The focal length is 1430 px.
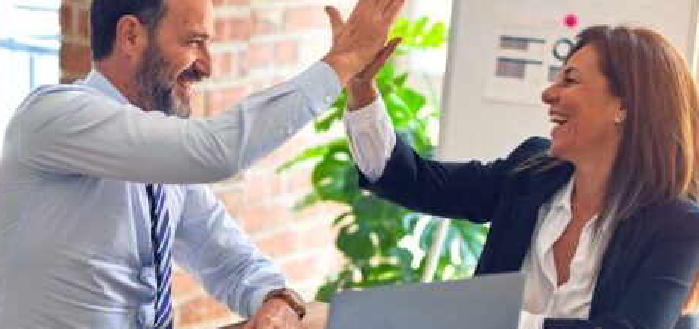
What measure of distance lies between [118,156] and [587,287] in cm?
78

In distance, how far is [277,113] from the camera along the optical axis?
2.13 meters

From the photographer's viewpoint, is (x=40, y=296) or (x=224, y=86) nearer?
(x=40, y=296)

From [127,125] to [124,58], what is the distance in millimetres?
258

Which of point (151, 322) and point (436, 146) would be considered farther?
point (436, 146)

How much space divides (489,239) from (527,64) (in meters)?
0.88

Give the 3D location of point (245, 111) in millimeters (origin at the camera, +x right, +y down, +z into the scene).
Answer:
(-153, -78, 2130)

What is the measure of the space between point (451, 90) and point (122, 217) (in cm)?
129

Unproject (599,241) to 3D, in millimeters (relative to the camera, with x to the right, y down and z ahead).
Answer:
(410, 126, 2342)

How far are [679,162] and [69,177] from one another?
0.99 meters

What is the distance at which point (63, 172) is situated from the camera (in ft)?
7.30

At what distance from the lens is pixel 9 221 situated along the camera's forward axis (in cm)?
224

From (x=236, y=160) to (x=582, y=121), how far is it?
627 mm

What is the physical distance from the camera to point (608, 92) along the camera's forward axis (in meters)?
2.41

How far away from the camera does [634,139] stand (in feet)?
7.82

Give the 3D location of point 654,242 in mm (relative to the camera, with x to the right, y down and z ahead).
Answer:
(482, 124, 2252)

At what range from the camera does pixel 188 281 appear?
353 centimetres

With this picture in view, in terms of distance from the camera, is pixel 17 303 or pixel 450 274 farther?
pixel 450 274

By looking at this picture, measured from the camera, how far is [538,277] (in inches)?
94.7

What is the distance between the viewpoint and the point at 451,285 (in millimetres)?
1788

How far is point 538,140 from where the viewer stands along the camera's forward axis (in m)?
2.61
